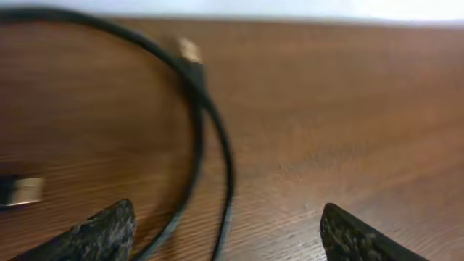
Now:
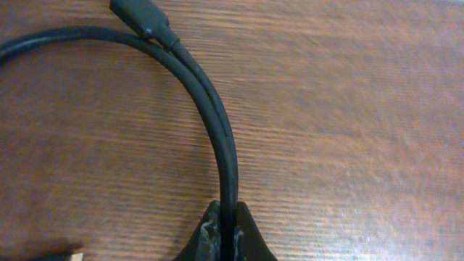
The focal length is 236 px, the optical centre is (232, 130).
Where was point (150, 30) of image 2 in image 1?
moved
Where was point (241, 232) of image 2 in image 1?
on the gripper
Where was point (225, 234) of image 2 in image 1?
on the gripper
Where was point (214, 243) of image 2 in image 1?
on the gripper
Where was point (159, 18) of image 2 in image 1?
moved
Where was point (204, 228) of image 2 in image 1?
on the gripper
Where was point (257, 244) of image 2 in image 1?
on the gripper
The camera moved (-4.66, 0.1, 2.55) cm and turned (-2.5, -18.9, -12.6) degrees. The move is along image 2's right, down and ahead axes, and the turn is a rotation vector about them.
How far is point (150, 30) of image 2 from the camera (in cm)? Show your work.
In image 1: it moved, so can't triangulate
Depth by eye: about 10.3 cm
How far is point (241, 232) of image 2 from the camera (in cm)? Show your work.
In image 1: it moves with the camera, so can't triangulate
Depth by eye: about 6.8 cm
